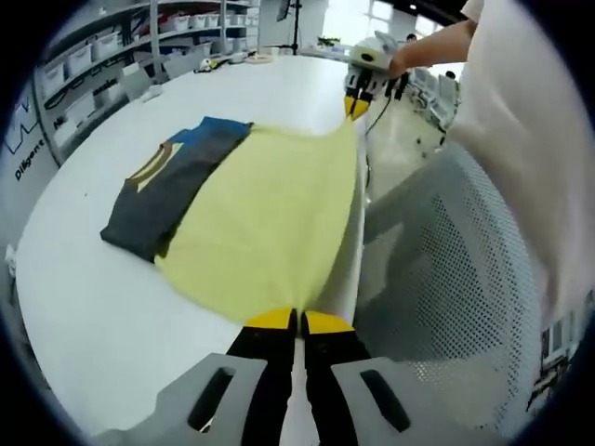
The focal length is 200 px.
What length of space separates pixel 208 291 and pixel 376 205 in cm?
25.8

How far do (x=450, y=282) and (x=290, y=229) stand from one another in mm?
193

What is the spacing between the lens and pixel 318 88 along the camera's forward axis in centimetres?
62.2

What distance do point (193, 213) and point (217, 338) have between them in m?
0.17

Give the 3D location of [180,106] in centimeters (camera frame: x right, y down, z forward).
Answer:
(-41.1, -39.5, 49.3)

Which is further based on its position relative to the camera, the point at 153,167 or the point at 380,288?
the point at 153,167

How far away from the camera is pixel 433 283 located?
14.7 cm

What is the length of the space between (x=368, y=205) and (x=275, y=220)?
152 millimetres

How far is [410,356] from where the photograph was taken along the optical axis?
127mm

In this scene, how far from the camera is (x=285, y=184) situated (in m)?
0.30

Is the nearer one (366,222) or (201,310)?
(201,310)

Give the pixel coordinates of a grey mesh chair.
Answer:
(456, 279)

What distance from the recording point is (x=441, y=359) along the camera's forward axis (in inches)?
3.90

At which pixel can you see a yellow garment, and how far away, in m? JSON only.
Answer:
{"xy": [270, 214], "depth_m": 0.261}

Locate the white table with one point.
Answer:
(84, 307)

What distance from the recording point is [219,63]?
0.85m

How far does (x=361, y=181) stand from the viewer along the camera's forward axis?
32.2 cm

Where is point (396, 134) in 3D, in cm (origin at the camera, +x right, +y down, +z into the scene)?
(136.1, -126.0, 239.1)

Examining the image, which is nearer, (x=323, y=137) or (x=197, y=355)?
(x=197, y=355)

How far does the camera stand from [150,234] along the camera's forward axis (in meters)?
0.21
